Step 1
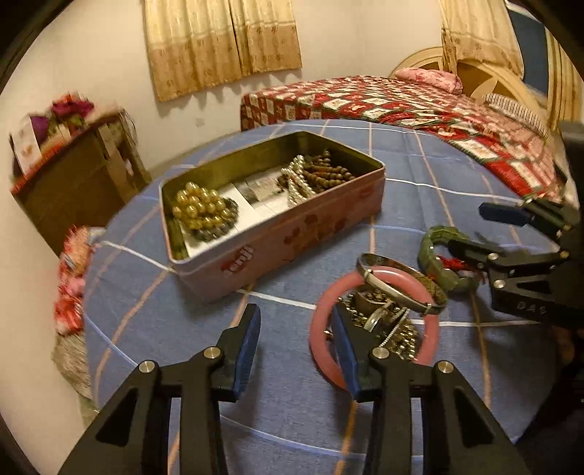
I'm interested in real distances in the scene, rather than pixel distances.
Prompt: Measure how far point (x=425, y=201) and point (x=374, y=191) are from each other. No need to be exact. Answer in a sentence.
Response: I get 8 cm.

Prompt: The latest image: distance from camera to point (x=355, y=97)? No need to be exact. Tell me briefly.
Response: Close to 65 cm.

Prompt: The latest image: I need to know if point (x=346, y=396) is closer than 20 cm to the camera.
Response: Yes.

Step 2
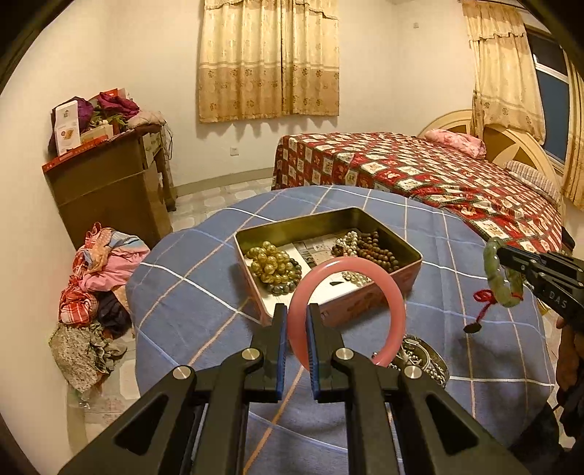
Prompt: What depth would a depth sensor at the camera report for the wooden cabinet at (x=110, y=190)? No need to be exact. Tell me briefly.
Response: Somewhere near 80 cm.

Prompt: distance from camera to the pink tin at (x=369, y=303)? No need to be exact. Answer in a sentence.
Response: It's roughly 23 cm from the lens.

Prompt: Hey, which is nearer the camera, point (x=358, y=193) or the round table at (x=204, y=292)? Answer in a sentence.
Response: The round table at (x=204, y=292) is in front.

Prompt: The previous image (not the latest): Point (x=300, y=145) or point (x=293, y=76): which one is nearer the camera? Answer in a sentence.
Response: It looks like point (x=300, y=145) is nearer.

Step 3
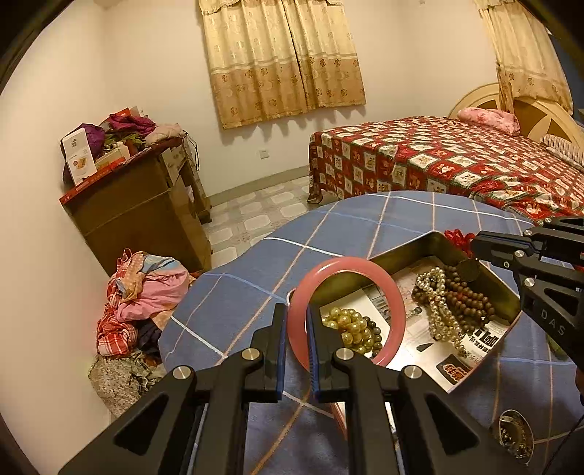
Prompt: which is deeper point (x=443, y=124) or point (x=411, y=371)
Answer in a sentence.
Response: Point (x=443, y=124), it's more distant.

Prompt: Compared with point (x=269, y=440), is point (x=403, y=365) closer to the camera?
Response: No.

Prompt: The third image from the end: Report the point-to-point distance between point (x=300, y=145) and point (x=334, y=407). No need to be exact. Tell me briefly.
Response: Roughly 30 cm in a straight line.

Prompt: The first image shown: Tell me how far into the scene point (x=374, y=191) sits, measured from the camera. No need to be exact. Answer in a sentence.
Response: It's about 19 cm away.

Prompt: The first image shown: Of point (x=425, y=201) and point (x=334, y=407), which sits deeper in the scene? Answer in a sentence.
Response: Point (x=425, y=201) is more distant.

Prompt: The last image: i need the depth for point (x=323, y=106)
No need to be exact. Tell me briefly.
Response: Looks like 185 cm.

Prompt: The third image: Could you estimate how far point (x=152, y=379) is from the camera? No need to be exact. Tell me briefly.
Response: Maybe 69 cm.

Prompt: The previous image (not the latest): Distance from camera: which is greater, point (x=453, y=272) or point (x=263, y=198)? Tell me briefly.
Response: Point (x=263, y=198), by depth.

